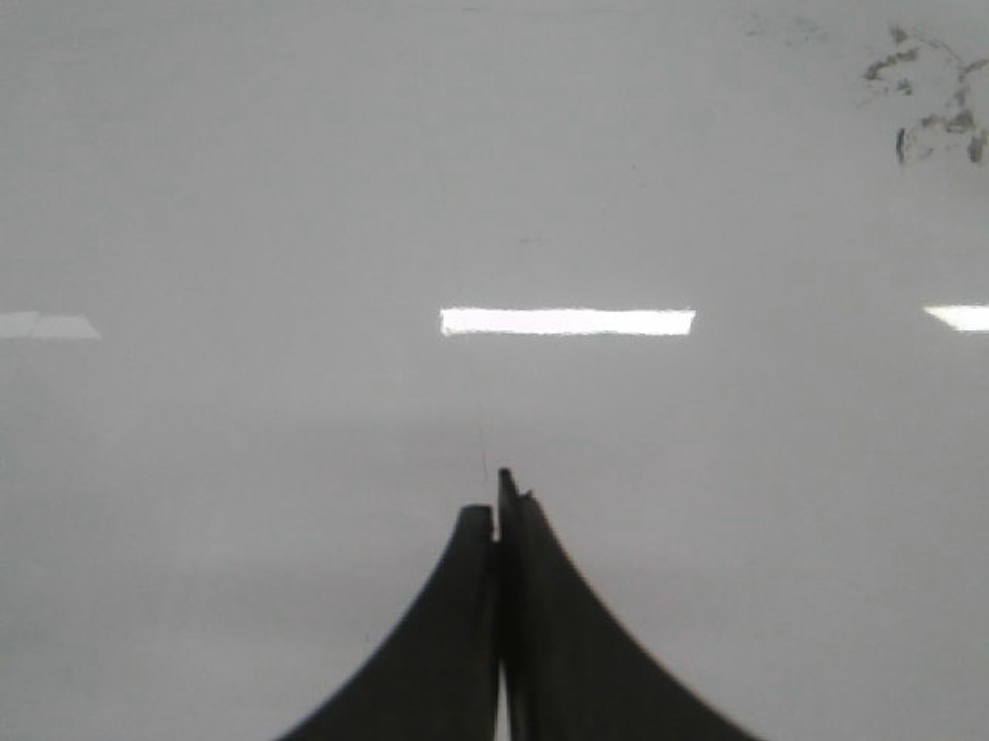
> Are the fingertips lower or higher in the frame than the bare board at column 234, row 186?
Lower.
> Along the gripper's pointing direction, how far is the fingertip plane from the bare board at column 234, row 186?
Approximately 22.2 centimeters.
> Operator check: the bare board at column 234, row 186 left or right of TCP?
Left.
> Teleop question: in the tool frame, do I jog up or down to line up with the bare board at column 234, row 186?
Up.
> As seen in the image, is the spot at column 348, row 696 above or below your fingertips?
Below.
